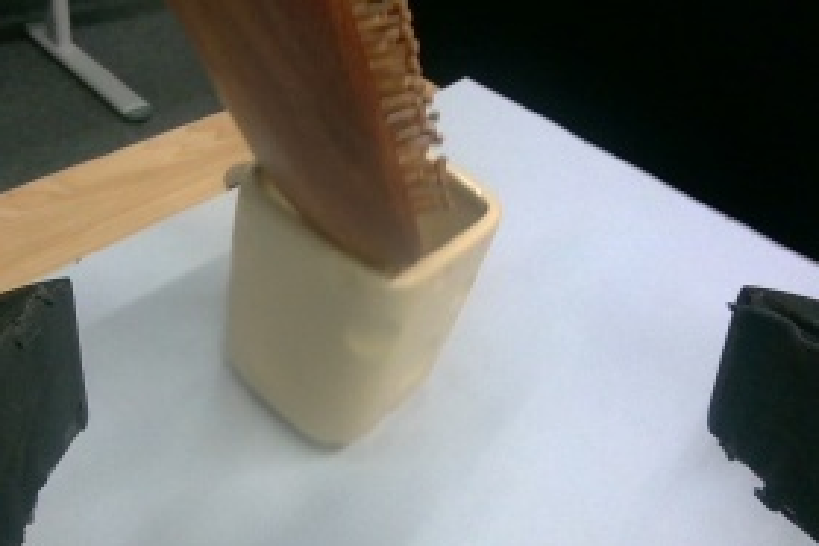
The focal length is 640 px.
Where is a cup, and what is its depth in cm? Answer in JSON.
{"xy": [362, 321], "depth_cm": 22.3}
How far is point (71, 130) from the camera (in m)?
1.452
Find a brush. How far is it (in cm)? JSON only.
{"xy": [315, 80], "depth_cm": 14.7}
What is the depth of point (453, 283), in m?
0.241
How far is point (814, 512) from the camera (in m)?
0.072
